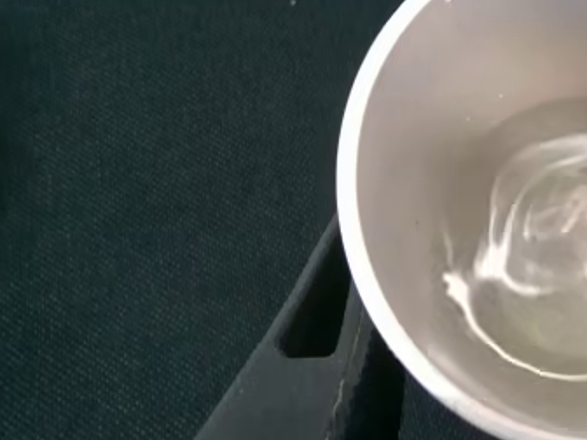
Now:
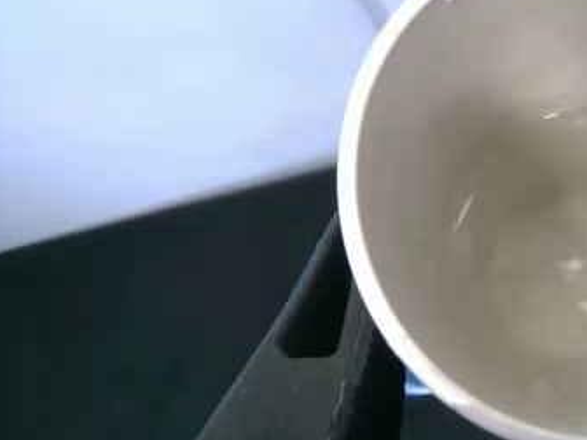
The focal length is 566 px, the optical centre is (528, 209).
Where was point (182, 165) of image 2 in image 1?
out of view
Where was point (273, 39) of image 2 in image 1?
out of view
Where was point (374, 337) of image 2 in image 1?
on the gripper
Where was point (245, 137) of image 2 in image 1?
out of view
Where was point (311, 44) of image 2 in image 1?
out of view
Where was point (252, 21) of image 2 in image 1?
out of view
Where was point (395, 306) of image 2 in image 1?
on the gripper
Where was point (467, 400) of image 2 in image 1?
on the gripper
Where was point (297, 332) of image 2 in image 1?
on the gripper
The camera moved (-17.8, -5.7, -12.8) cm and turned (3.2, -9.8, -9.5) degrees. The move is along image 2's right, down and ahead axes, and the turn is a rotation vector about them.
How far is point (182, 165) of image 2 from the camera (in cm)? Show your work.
Match in image 1: out of view, so can't triangulate
Depth by eye ≈ 39.2 cm
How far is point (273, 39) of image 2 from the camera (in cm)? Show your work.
Match in image 1: out of view, so can't triangulate
Depth by eye ≈ 32.9 cm
